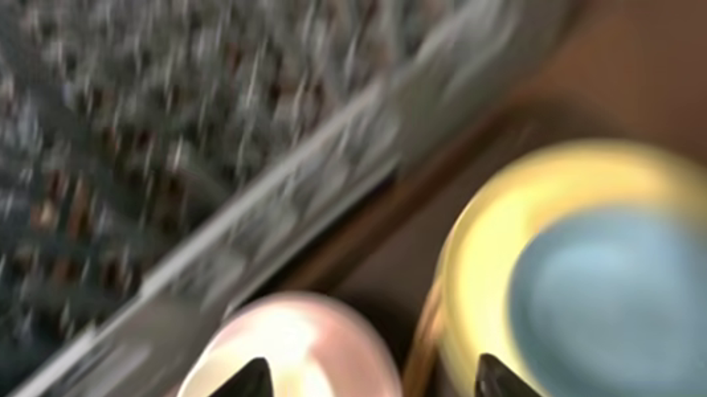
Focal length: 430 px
Operator: Seen through the front of a slide of this image, which side holds the light blue bowl near (641, 332), right or left? Format: JSON
Robot: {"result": "right"}
Operator: For the quickest grab of the round yellow plate near (576, 176), should the gripper parked at the right or left edge of the picture be used? Format: JSON
Robot: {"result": "right"}
